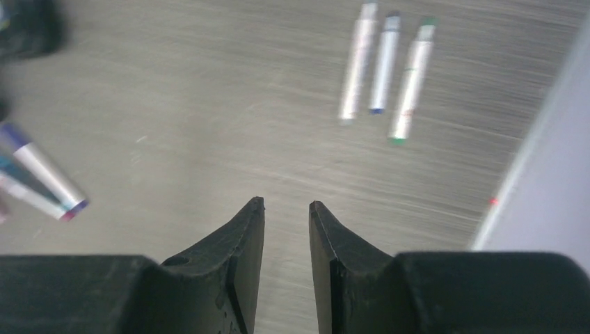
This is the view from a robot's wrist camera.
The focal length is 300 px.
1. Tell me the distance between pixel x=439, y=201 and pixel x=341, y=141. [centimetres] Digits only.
11.9
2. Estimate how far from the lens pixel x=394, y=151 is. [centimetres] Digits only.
29.7
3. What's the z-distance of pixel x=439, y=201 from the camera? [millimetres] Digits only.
307
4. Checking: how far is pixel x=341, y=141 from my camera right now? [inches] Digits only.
11.8
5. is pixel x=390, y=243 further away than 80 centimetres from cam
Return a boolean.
false
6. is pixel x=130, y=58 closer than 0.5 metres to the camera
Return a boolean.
true
